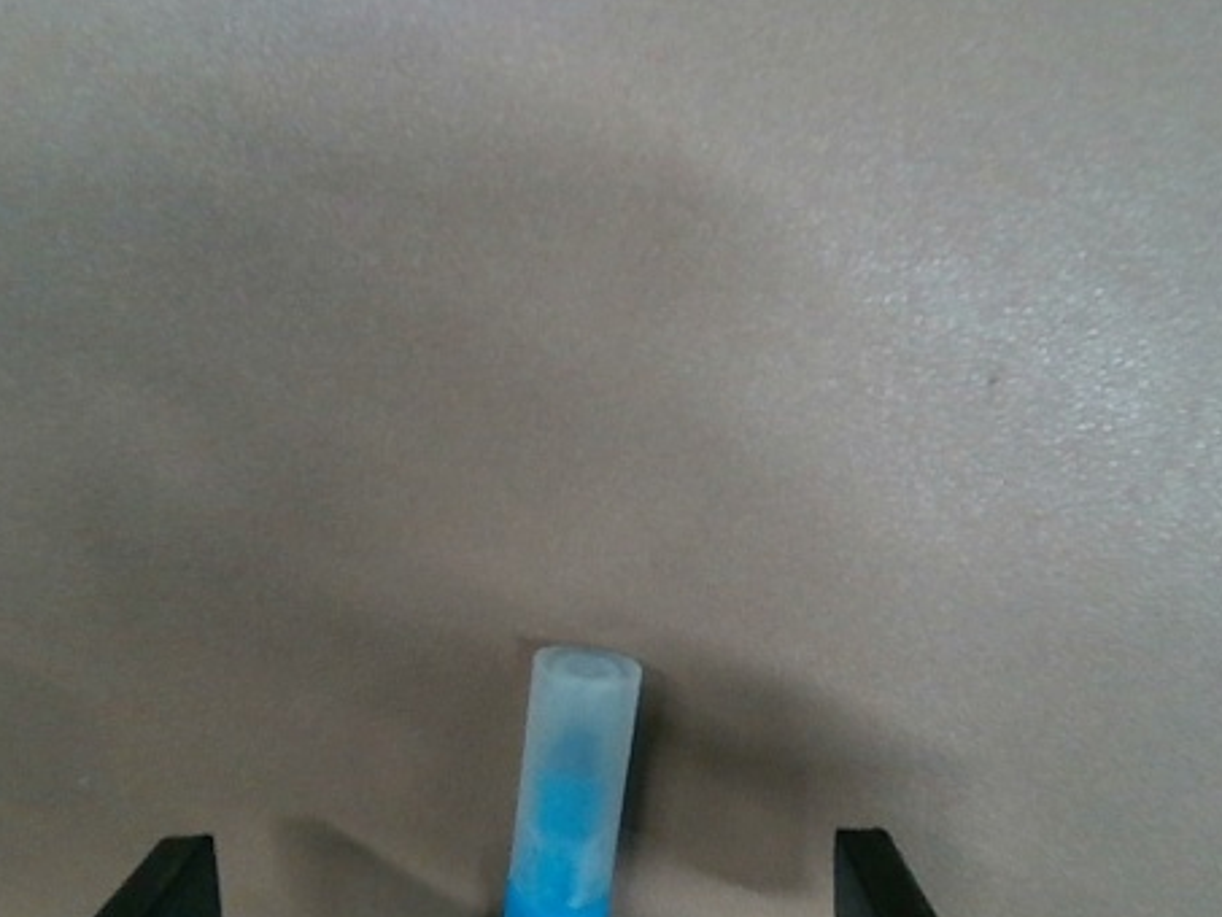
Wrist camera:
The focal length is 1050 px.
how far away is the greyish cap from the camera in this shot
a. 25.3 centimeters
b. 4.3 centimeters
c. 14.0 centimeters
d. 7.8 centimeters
c
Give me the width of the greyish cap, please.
1.4 centimeters.
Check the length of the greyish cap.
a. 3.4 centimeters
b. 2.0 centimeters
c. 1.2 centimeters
a
